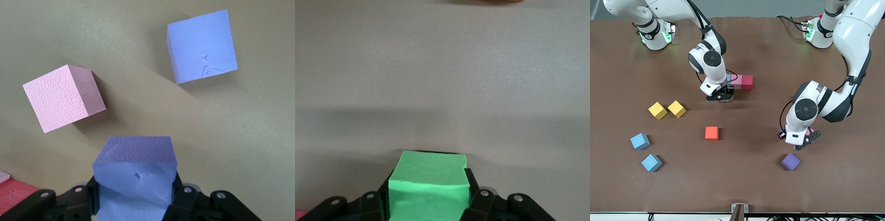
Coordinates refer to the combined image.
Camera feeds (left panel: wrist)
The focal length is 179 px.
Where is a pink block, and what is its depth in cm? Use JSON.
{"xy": [64, 97], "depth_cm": 19.7}
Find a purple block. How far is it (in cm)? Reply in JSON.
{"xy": [133, 171], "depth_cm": 12.6}
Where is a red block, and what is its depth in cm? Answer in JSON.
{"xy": [14, 195], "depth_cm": 25.9}
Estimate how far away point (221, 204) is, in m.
0.099
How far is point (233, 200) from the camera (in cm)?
10.3
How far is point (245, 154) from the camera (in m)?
0.250
